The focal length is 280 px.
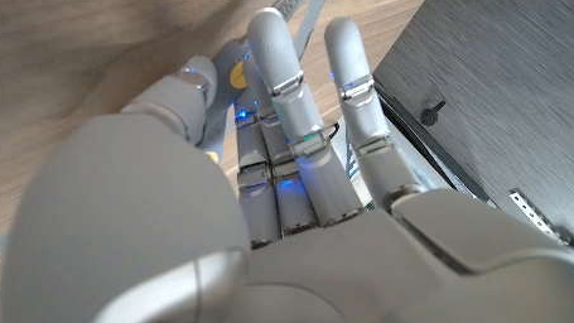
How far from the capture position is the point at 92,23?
96 millimetres

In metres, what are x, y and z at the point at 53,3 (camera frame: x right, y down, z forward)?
(-0.076, -0.047, 0.083)

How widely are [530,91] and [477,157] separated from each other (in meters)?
0.32

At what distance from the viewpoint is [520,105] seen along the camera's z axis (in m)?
1.27

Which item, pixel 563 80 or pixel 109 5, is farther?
pixel 563 80

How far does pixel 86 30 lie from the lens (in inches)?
3.79

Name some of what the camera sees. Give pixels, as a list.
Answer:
- scissors (237, 72)

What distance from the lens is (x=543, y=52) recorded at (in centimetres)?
118.2

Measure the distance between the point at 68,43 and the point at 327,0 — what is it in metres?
0.16

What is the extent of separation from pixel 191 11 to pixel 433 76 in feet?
5.05

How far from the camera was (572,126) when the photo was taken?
47.39 inches

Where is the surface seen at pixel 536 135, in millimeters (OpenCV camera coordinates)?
(1026, -100, 1278)

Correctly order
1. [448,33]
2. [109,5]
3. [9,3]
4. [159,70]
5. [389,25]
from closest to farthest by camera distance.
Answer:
[9,3]
[109,5]
[159,70]
[389,25]
[448,33]

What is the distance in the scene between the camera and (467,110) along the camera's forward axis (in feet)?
4.56

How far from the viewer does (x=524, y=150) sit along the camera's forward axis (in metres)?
1.32

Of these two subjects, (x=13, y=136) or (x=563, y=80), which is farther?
(x=563, y=80)

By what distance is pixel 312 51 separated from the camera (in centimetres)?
23.7

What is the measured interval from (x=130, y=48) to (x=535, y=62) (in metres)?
1.53
